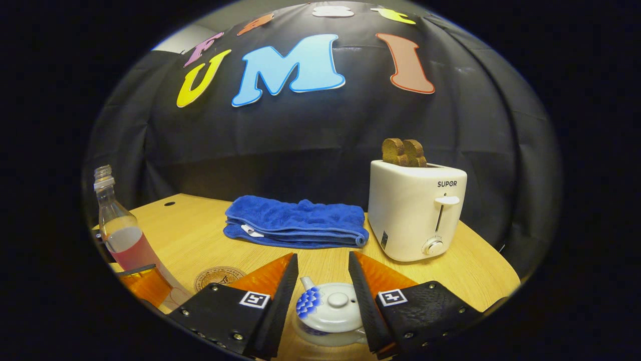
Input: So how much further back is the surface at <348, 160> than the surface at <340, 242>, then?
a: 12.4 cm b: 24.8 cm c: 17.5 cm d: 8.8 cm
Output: a
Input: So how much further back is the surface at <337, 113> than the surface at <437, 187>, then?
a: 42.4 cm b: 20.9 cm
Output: b
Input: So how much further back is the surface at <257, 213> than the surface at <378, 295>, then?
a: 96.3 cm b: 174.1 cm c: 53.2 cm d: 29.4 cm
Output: d
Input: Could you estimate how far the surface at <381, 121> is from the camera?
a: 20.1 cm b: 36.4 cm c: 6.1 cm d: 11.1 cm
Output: b
